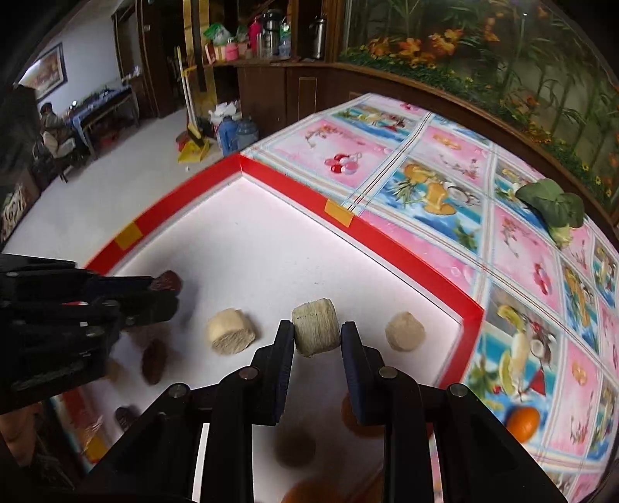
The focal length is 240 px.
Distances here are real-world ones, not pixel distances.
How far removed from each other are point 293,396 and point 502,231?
28.8 centimetres

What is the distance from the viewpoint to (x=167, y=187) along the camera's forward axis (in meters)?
1.39

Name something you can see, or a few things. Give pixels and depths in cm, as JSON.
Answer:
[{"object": "tablecloth", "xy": [445, 170], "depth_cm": 28.5}, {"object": "beige chunk", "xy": [316, 327], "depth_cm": 12.4}]

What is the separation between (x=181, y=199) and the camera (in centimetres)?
19.1

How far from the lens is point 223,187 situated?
0.22m

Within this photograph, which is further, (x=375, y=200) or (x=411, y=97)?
(x=411, y=97)

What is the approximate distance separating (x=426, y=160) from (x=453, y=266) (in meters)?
0.19

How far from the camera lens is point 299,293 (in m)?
0.16

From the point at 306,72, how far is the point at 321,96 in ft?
0.60

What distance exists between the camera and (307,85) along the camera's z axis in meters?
1.04

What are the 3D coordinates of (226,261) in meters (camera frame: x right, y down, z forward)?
(-0.068, -0.003, 0.173)

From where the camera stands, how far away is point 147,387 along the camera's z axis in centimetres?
11.5

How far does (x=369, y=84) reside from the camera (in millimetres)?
925

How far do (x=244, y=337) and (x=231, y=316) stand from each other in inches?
0.63

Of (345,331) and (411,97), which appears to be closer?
(345,331)

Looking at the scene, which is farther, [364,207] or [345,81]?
[345,81]

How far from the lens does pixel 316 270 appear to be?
17.3cm

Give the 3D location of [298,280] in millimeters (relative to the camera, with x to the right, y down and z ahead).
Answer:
(-12, 11, 168)
